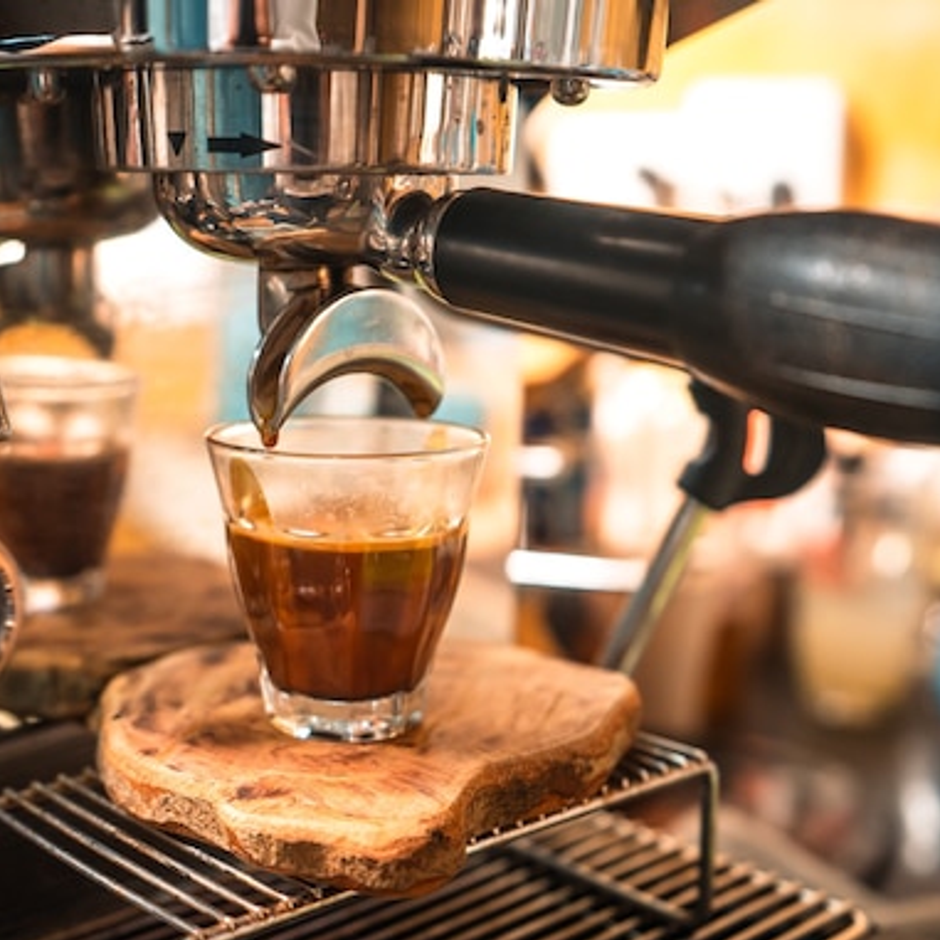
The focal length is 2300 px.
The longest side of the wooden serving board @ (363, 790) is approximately 112 mm.
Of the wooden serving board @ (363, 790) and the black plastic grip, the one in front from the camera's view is the black plastic grip.
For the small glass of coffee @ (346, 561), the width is 51 mm.
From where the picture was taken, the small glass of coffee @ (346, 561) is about 498 mm away.
